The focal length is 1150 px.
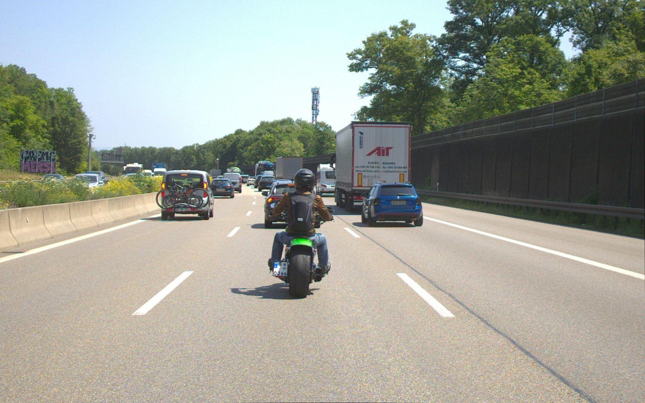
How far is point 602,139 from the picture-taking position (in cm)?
4382

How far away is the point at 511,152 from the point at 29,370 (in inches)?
2142

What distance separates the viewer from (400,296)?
1498 cm

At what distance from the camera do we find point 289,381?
28.4ft

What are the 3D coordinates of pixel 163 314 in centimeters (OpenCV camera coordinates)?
(-176, 131, 1290)

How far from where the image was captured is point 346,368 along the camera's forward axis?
9326 millimetres

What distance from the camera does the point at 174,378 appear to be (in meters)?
8.67

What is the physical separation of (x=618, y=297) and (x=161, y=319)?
245 inches

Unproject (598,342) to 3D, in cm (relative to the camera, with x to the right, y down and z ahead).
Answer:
(262, 136, 1086)

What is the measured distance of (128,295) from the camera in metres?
14.9

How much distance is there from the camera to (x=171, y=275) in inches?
708

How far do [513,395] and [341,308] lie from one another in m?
5.77

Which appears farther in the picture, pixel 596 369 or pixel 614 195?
pixel 614 195

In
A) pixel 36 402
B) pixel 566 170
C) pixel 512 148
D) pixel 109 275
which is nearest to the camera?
pixel 36 402

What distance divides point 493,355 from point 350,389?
1.99 meters

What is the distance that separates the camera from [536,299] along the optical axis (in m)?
14.8

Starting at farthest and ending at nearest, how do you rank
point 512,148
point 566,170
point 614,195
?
1. point 512,148
2. point 566,170
3. point 614,195

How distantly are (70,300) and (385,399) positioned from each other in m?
7.17

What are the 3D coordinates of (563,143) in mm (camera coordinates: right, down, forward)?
(10622, -2327, 50250)

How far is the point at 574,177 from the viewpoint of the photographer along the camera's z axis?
157 feet

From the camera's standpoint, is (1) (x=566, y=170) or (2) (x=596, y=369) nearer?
(2) (x=596, y=369)

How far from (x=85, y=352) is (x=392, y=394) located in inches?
125

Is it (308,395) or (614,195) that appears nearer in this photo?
(308,395)
